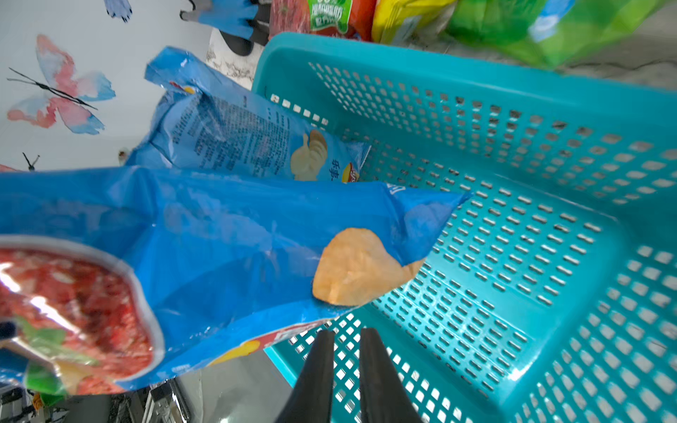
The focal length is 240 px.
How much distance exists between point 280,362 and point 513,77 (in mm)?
259

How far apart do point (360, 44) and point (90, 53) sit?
21.62 inches

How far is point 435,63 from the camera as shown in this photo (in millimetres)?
140

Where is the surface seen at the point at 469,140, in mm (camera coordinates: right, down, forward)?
(104, -52, 190)

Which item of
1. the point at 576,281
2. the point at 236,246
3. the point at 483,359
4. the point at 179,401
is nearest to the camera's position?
the point at 236,246

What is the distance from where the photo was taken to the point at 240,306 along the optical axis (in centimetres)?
10.0

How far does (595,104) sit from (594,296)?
0.146 meters

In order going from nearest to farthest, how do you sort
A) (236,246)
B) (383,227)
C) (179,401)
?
(236,246)
(383,227)
(179,401)

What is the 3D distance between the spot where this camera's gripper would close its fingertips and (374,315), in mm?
194

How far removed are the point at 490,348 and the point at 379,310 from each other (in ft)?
0.358

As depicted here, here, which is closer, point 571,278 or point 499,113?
point 499,113

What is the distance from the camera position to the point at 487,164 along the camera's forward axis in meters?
0.207

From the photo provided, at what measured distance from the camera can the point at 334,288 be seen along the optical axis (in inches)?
4.60

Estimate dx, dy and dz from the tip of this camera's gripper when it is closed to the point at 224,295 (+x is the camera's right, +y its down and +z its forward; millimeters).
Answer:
(-48, -18, 2)

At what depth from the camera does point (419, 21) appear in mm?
203

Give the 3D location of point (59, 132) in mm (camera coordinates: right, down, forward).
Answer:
(-522, -135, 439)

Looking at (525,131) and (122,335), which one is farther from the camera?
(525,131)

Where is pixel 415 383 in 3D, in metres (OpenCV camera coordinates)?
(0.072, 0.155, 0.227)

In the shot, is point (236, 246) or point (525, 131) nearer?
point (236, 246)

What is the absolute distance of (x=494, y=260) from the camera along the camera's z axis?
215 mm

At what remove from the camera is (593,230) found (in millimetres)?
179

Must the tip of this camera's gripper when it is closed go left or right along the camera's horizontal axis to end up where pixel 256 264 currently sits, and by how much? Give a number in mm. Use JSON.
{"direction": "left", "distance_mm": 38}

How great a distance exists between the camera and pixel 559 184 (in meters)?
0.177

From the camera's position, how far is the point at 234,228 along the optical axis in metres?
0.106

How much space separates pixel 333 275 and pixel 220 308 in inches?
2.00

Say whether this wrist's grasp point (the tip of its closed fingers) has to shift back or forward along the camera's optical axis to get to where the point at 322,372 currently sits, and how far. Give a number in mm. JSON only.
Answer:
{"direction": "back", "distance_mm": 21}

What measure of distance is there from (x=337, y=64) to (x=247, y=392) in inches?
19.16
